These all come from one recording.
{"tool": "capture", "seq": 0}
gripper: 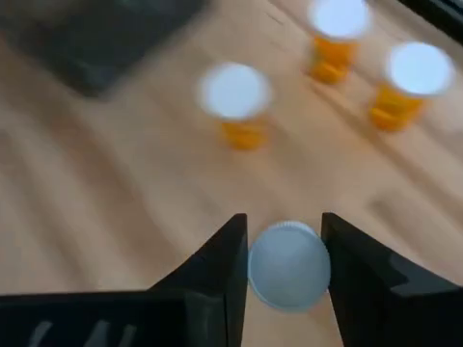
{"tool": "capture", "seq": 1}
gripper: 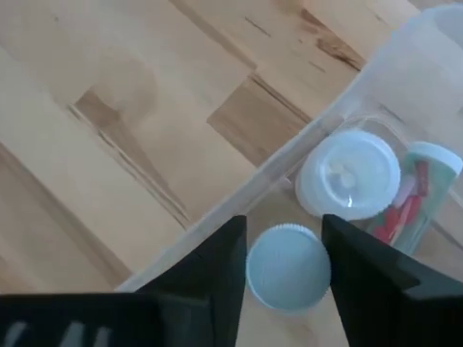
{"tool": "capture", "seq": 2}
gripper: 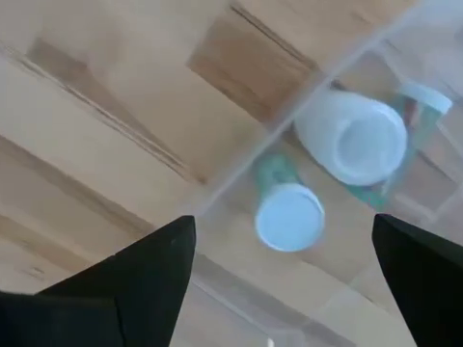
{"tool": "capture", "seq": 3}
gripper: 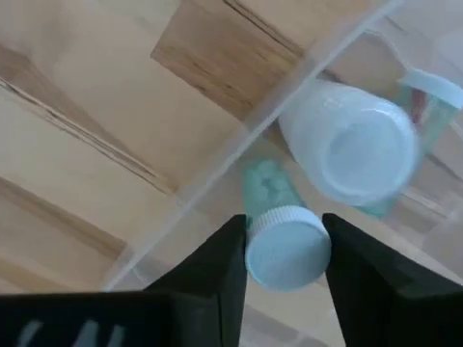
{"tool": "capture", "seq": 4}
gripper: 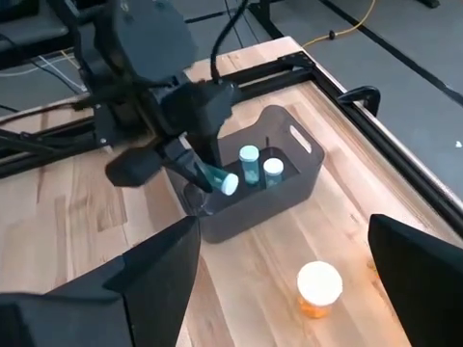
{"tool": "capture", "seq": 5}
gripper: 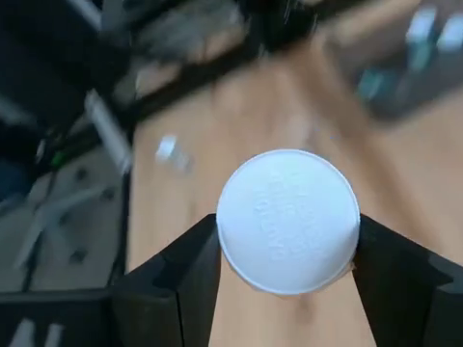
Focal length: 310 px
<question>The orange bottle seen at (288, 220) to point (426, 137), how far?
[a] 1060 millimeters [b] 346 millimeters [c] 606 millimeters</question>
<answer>[b]</answer>
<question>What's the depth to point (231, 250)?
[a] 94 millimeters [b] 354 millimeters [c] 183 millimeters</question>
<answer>[a]</answer>
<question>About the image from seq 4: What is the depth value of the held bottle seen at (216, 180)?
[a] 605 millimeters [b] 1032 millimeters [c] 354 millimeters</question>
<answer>[c]</answer>
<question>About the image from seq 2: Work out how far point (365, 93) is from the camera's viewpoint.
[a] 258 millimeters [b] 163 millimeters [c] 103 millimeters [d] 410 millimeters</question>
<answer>[b]</answer>
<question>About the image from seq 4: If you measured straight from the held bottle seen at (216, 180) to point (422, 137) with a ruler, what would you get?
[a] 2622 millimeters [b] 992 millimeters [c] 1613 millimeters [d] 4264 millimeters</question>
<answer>[c]</answer>
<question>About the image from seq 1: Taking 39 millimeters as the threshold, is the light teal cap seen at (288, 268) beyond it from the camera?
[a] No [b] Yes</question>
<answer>[b]</answer>
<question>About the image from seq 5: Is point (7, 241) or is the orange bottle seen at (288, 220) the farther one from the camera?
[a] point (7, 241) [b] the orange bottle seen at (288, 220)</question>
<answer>[a]</answer>
